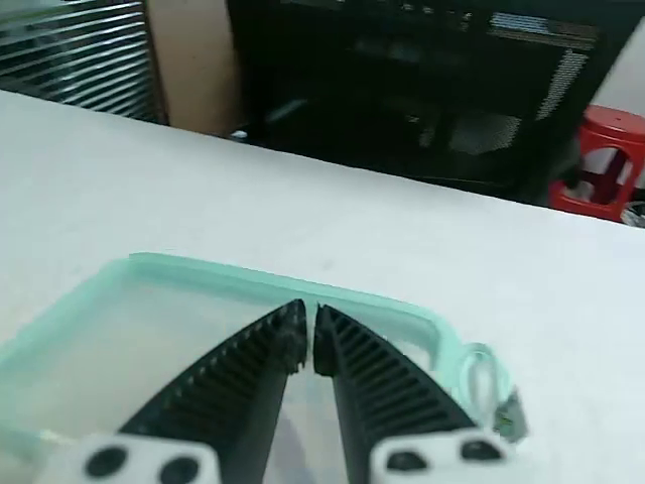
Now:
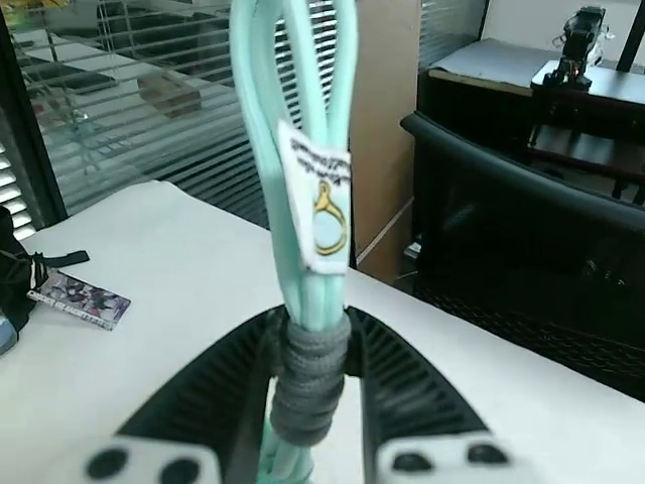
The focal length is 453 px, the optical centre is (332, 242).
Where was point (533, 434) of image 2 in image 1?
[381, 231]
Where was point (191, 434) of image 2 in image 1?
on the gripper
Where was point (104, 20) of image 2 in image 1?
out of view
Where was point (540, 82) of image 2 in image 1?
out of view
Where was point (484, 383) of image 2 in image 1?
[321, 198]
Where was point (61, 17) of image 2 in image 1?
out of view
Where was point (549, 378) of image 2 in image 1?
[390, 186]
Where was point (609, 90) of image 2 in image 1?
out of view
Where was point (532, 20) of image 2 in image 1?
out of view
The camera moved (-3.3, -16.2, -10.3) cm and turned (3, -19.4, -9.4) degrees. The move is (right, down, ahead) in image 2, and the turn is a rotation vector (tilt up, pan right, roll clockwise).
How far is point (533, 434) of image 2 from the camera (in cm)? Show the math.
In image 1: (381, 231)
Lens distortion: small
With the camera's turn undone = (381, 231) rotated by (-3, 19.4, 9.4) degrees = (547, 277)
Shift in y = 277 - 434 = -157 px
Pixels from centre = 277 - 242 = 35 px
Depth = (focal length * move down - pixels from centre * move ahead) / shift = (453 * (-16.2) - 35 * (-10.3)) / (-157) = (-7338.6 - (-360.5)) / (-157) = -6978.1 / (-157) = 44.4 cm
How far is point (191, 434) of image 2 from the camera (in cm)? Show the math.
In image 1: it moves with the camera, so can't triangulate
Depth by eye ~ 8.3 cm
